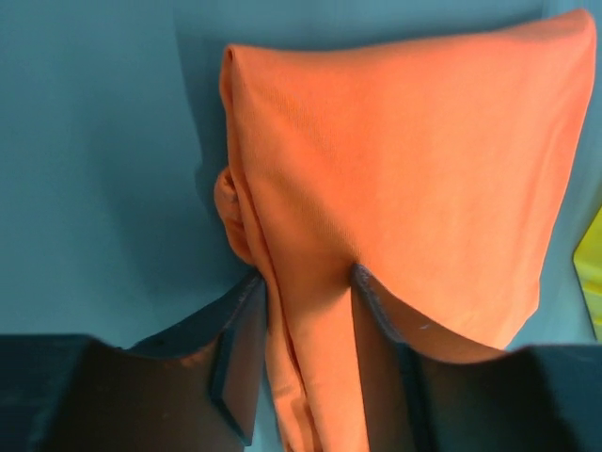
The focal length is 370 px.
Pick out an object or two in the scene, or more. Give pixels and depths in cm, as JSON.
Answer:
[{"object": "orange t-shirt", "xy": [423, 169], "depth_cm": 15.3}]

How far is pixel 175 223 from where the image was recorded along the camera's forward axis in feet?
0.41

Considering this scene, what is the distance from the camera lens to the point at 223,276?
0.463 ft

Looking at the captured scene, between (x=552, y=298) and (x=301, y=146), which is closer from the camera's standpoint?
(x=301, y=146)

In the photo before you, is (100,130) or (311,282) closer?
(100,130)

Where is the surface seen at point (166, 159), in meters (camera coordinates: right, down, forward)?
(-0.044, -0.021, 0.115)

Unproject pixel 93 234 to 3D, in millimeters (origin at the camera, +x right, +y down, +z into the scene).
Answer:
(-64, 2, 110)

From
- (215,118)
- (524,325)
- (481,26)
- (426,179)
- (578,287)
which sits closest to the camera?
(215,118)

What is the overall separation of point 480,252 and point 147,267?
0.16 metres

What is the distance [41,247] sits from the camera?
0.10 metres

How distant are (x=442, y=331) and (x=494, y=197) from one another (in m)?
0.13

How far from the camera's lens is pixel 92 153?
0.10 m

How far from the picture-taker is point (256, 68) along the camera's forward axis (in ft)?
0.35

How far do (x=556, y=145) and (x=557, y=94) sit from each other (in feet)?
0.11

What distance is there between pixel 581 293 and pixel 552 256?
0.15 m

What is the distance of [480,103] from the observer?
0.531 feet

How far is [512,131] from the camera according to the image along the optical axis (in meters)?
0.18

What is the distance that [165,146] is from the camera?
0.11 m
